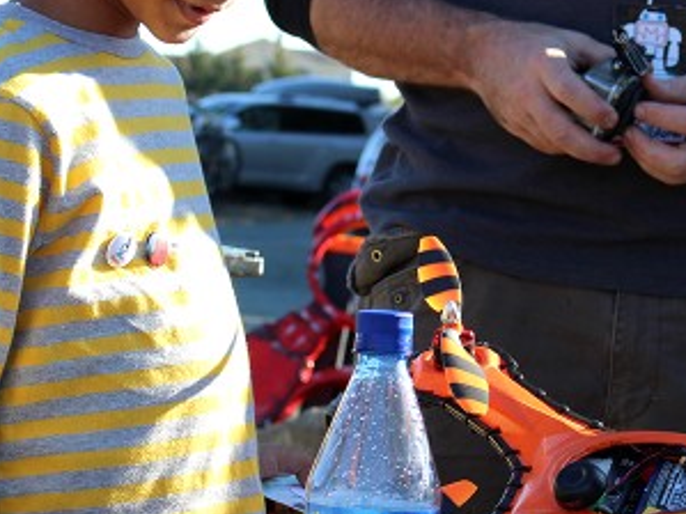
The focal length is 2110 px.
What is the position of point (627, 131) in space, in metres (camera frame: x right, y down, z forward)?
(0.35, -0.16, 2.61)

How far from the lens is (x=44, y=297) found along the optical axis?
2.19 m

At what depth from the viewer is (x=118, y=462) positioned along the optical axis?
2.25 metres

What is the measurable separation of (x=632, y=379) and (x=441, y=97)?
0.47m

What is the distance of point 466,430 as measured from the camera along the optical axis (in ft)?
9.29

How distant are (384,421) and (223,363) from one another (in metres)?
0.41

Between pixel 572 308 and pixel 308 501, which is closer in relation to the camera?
pixel 308 501

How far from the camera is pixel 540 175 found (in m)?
2.84

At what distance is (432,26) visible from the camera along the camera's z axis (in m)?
2.78

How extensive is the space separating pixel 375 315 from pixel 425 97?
105 cm

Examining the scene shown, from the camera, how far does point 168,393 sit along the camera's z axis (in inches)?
90.2

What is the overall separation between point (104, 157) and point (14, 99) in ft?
0.45

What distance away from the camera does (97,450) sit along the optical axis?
7.33ft

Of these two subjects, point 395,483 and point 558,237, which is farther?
point 558,237

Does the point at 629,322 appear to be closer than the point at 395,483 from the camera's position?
No

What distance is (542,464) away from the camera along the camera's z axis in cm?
220

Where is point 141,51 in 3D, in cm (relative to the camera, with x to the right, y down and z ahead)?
(-23, -23, 242)

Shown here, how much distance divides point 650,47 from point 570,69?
255mm

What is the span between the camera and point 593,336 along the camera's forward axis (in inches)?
112

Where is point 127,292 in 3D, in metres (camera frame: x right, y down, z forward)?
(-0.23, 0.04, 2.25)

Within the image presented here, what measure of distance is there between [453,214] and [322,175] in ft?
97.7
